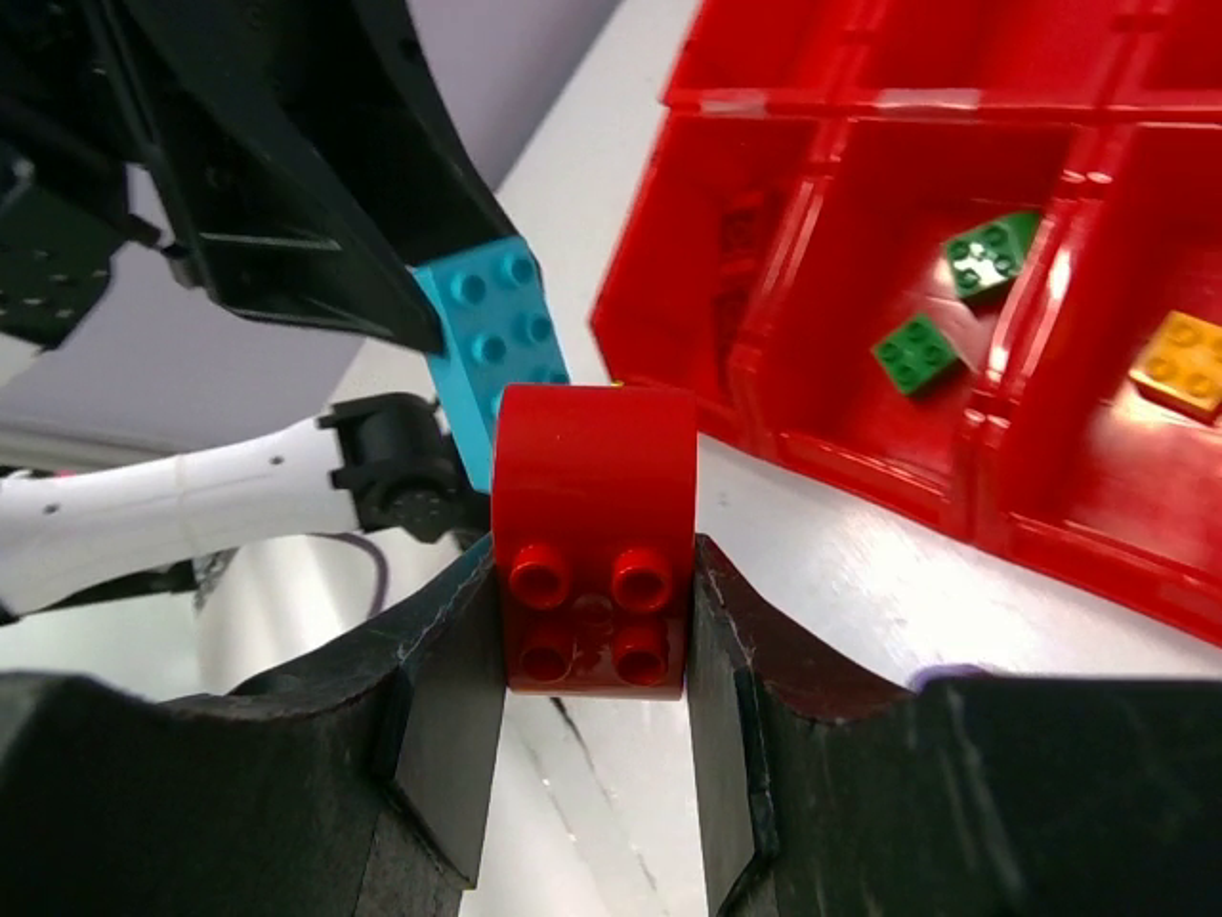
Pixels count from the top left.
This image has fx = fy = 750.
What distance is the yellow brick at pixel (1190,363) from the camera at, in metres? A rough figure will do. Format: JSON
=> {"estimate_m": 0.30}
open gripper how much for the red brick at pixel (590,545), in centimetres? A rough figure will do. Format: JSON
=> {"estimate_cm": 3}
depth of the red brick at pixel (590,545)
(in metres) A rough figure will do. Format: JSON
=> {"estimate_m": 0.12}
